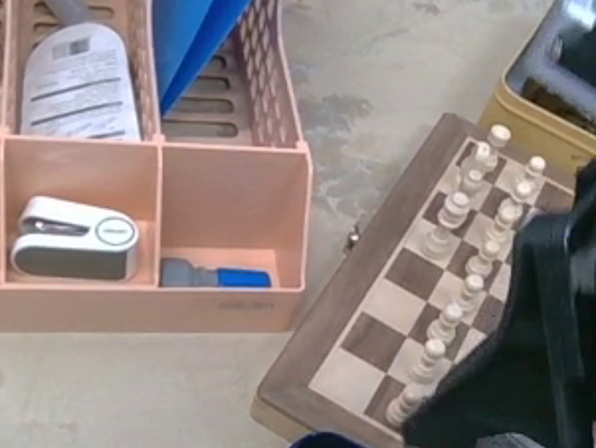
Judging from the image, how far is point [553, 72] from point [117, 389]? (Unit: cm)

About 30.2 cm.

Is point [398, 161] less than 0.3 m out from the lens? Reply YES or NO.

NO

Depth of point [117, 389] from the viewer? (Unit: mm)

The depth is 456 mm.

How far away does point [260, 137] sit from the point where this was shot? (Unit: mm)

It's 564 mm away.

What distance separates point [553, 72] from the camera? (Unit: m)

0.243 m, roughly.

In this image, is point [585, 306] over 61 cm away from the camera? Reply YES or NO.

NO

